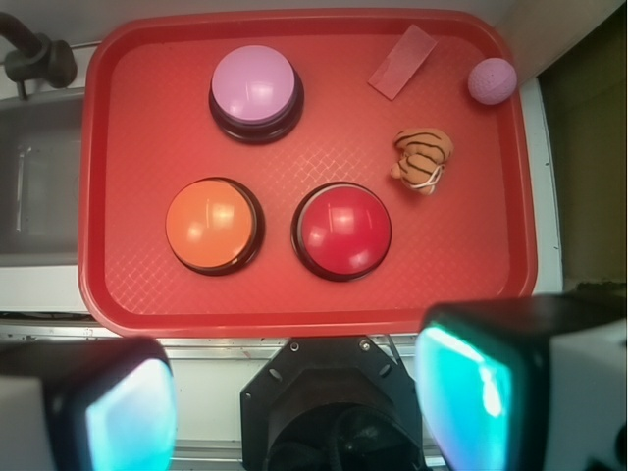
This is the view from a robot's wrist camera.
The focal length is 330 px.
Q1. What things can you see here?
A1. I can see a red tray with purple, orange and red buttons, a small purple ball, a striped tiger-like toy and a pinkish rectangular block, plus a grey sink with a tap and parts of the gripper.

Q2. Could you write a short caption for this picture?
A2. A robot gripper hovers over a red tray holding three colourful push buttons and a few small objects.

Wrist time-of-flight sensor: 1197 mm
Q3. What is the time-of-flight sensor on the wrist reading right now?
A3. The wrist time-of-flight sensor reads 1197 mm.

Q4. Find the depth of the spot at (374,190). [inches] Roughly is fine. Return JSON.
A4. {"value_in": 12}

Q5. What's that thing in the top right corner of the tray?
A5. A small purple ball

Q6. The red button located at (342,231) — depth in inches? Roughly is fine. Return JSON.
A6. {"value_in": 10}

